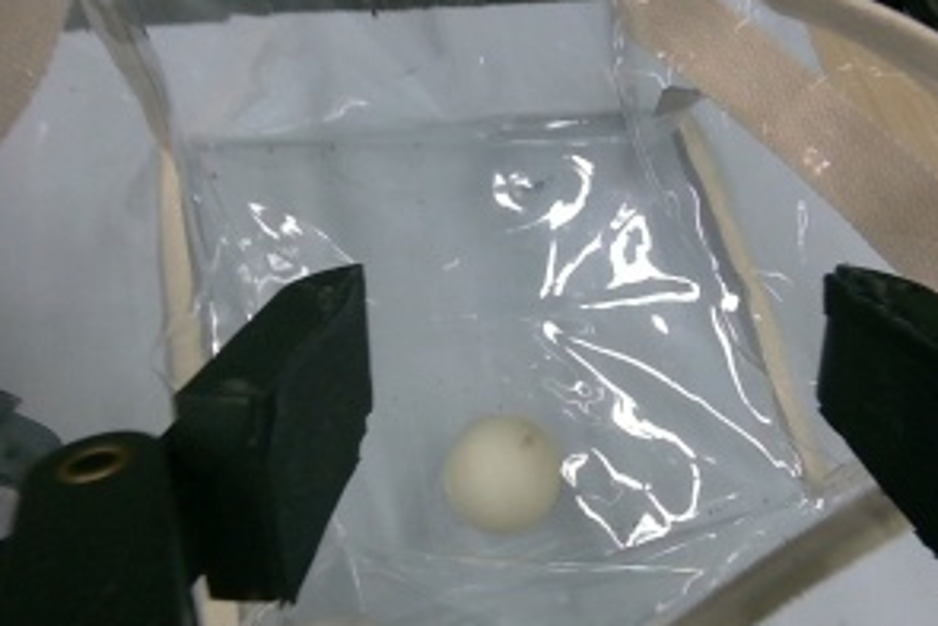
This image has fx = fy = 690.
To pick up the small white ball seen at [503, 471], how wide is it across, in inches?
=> 1.8
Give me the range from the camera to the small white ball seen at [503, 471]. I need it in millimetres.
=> 271
